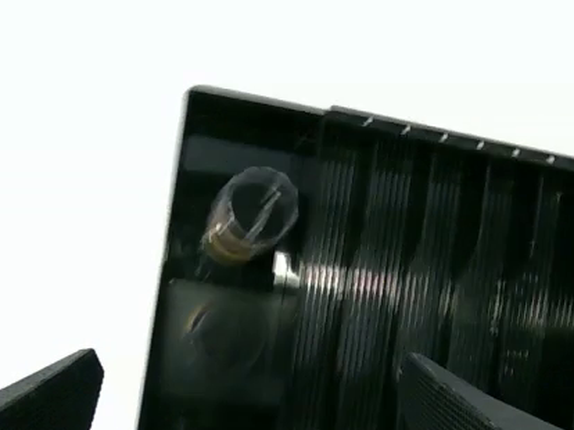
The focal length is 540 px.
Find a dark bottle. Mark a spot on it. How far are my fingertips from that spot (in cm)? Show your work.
Where the fingertips would meet: pixel (248, 362), depth ≈ 14.9 cm
Dark bottle: pixel (251, 218), depth ≈ 27.8 cm
Ahead = object depth − fingertip depth = 27.8 − 14.9 = 12.9 cm
Right of the fingertips ≈ -0.3 cm
Down from the fingertips ≈ -5.8 cm
Total distance = √(ahead² + right² + down²) = √(12.9² + (-0.3)² + (-5.8)²) = 14.1 cm
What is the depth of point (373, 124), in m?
0.348
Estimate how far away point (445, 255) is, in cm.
39.7
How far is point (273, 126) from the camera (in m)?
0.364
